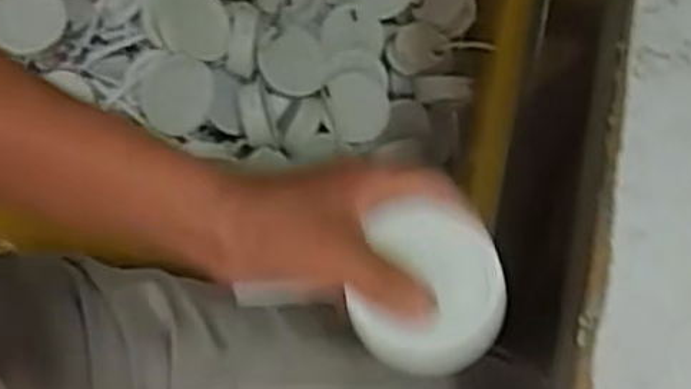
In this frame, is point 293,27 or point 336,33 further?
point 336,33

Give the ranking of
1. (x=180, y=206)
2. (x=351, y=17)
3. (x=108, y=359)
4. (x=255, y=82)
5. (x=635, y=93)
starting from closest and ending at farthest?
(x=180, y=206)
(x=635, y=93)
(x=108, y=359)
(x=255, y=82)
(x=351, y=17)

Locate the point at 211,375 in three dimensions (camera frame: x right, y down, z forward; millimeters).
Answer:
(-77, 103, 527)

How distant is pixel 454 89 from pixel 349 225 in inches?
22.69

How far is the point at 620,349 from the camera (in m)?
0.419

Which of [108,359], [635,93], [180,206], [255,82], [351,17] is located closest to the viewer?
[180,206]

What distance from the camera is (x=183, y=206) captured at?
40.8cm

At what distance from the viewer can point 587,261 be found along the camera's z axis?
1.443 ft

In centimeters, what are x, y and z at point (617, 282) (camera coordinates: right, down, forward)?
(12.6, 4.1, 42.9)

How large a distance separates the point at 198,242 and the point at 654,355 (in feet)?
0.693

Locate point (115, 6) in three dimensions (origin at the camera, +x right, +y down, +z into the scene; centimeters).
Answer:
(-22.1, -18.0, 88.5)

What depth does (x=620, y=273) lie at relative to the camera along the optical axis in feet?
1.414

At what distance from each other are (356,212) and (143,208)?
96 mm

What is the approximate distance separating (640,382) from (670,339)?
0.97 inches

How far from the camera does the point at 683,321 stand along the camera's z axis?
422mm

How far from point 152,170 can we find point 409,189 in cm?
12.2

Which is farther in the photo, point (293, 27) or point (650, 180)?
point (293, 27)

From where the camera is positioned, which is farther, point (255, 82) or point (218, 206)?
point (255, 82)

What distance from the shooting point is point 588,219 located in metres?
0.452

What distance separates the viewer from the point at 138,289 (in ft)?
1.721

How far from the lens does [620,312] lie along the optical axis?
0.424m

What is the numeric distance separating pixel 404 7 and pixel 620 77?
0.570 metres

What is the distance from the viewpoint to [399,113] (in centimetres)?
100.3
